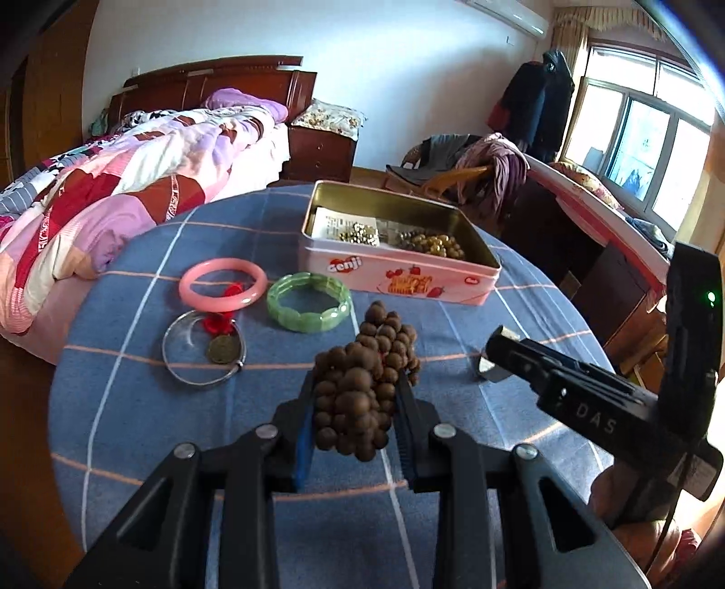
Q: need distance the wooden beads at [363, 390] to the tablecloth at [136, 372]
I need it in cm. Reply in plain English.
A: I'd say 15.4 cm.
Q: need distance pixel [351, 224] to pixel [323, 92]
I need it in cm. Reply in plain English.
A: I'd say 216.0 cm.
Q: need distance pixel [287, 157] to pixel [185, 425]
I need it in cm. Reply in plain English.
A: I'd say 199.6 cm.
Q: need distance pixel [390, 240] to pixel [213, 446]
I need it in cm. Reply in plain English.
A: I'd say 28.2 cm.
